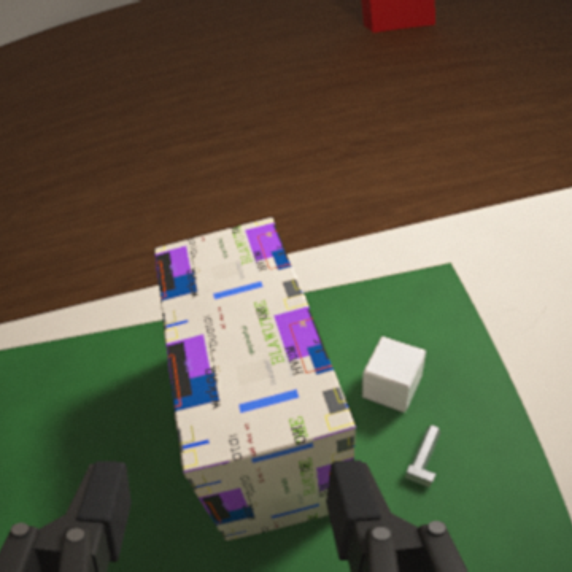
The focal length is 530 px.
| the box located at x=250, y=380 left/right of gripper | right |
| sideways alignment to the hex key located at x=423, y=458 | right by 11.7 centimeters |
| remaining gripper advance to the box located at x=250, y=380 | 8.9 centimeters |
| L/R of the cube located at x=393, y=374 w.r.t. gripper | right |
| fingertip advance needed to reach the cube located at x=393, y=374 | 14.8 centimeters |
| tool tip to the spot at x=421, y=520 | 17.5 centimeters |
